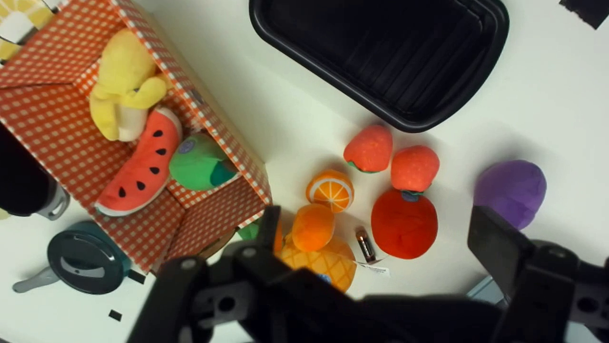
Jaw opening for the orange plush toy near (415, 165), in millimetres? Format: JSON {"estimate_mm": 51}
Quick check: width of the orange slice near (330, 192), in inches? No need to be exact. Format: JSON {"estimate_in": 2}
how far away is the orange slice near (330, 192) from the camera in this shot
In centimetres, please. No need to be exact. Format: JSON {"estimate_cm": 41}
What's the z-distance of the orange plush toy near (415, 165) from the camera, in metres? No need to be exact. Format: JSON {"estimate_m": 0.39}
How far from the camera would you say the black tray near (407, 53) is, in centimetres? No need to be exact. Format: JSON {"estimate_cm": 38}
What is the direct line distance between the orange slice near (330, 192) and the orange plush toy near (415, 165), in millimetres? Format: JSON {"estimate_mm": 101}
